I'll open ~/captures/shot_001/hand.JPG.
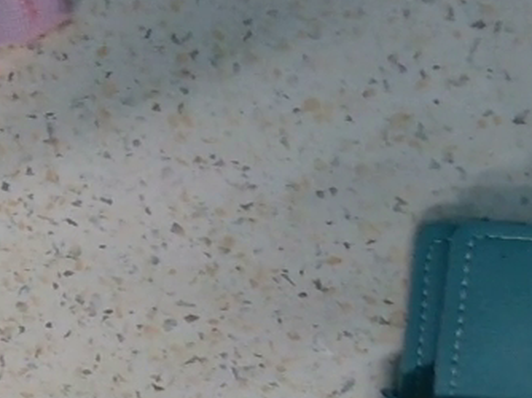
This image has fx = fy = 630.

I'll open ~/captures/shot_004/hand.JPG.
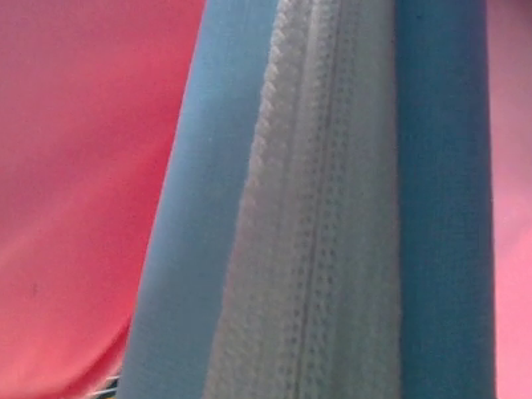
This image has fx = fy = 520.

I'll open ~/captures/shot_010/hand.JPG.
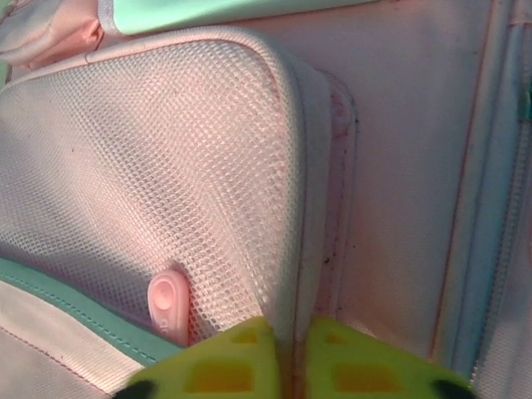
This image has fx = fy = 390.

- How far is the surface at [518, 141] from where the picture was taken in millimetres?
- 92 mm.
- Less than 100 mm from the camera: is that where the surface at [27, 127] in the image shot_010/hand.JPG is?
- No.
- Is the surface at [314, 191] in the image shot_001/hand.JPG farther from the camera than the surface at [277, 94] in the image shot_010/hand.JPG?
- Yes.
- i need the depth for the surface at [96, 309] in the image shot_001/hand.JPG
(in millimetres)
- 169 mm.
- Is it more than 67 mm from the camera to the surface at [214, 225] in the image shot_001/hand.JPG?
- Yes.
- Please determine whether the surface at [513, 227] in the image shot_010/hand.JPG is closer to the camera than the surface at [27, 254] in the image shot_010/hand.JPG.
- Yes.
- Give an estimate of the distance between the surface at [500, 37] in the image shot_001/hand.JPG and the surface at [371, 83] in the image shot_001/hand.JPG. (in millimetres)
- 30 mm.
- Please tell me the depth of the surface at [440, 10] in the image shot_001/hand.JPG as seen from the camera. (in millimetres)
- 160 mm.
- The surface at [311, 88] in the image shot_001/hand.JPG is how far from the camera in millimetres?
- 163 mm.
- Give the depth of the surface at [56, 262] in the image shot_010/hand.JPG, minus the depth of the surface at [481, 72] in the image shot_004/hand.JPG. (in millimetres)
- 91 mm.
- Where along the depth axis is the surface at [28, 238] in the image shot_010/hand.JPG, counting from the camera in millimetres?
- 168 mm.
